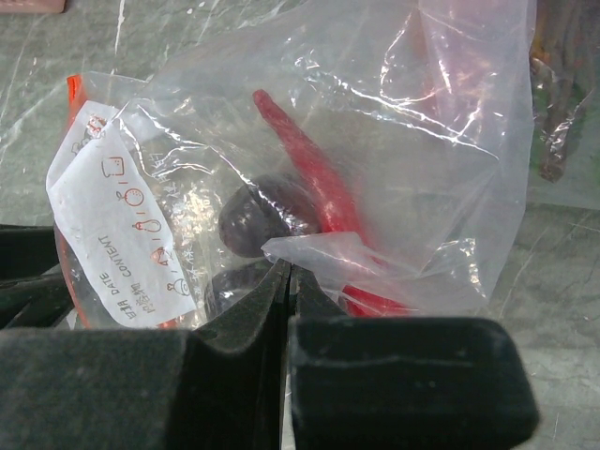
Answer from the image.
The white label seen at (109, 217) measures 4.4 centimeters across.
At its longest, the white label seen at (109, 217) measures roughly 8.8 centimeters.
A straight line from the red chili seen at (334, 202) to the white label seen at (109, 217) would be 11.0 centimeters long.
